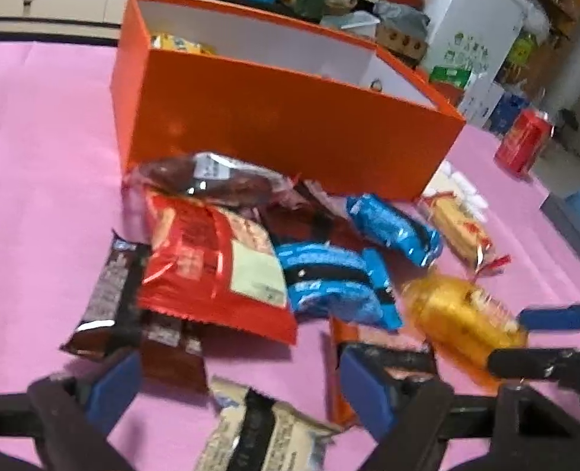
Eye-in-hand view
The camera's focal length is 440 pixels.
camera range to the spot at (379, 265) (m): 0.317
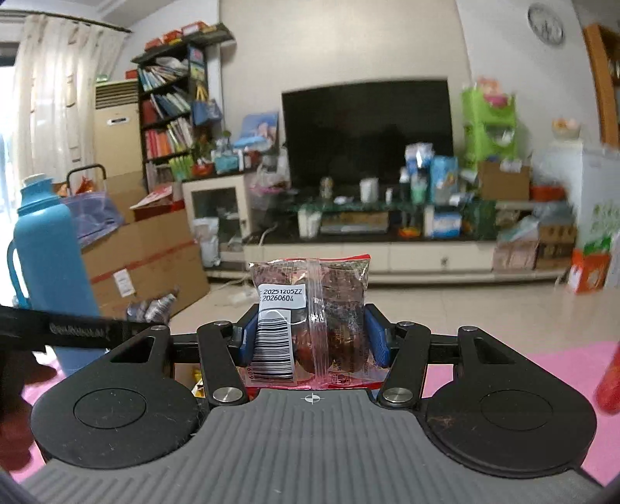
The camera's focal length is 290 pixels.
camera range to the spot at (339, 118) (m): 1.624
